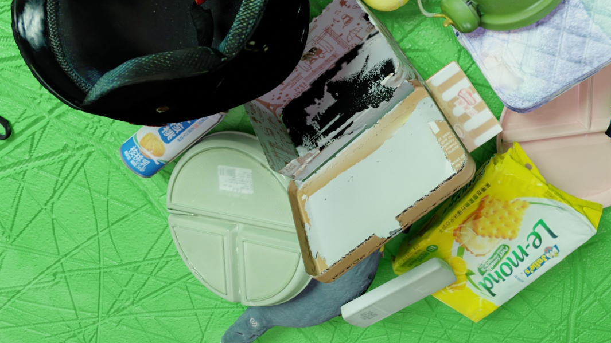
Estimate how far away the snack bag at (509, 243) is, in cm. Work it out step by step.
Endpoints: (393, 270), (601, 206)
Real size: about 28.0 cm
Apparent size = sqrt((601 - 393)^2 + (270 - 206)^2) = 218 px
Focal length: about 530 px
Depth = focal length * real size / apparent size = 530 * 28.0 / 218 = 68.1 cm
